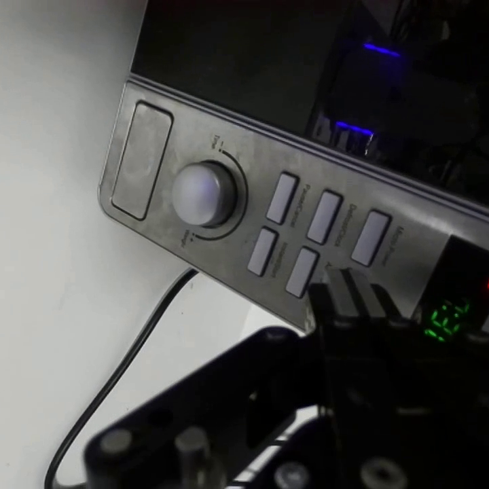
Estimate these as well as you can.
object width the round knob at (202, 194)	31mm
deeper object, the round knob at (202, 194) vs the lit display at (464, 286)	The round knob
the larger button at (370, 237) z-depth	190mm
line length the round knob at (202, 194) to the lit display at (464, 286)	118mm
